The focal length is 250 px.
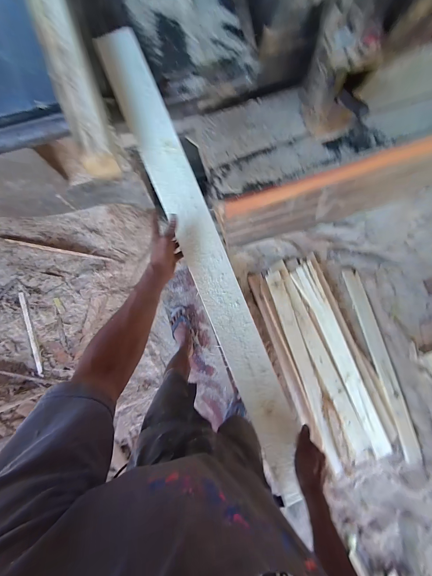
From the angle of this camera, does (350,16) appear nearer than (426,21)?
Yes

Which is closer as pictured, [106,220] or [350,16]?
[350,16]

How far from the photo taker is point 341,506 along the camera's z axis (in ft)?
4.427

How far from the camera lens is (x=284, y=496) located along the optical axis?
0.571 m

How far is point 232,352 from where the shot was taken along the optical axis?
0.571 m

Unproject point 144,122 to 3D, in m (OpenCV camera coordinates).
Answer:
(-0.162, -0.375, 0.579)

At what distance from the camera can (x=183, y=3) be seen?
24.26 inches

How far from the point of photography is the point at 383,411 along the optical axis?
141.3 cm

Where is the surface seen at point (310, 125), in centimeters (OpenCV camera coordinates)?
(31.0, -53.1, 83.5)

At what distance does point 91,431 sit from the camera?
0.263 metres

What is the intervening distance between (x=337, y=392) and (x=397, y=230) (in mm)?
1040

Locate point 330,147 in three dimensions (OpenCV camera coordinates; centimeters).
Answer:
(38.6, -47.6, 86.3)

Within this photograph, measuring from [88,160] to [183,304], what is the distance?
902 mm

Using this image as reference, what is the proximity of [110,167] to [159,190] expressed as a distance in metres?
0.111

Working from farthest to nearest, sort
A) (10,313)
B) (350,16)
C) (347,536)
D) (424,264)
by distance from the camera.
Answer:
(424,264)
(347,536)
(10,313)
(350,16)

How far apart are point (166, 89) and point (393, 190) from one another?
1135 millimetres

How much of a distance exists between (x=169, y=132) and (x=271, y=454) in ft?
2.506

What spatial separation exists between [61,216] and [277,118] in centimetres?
99.4

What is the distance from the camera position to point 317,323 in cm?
145.9

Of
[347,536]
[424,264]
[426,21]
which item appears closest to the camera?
[426,21]

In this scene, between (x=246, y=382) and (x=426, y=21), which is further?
(x=426, y=21)

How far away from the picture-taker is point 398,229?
1551mm

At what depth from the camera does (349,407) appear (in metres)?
1.380
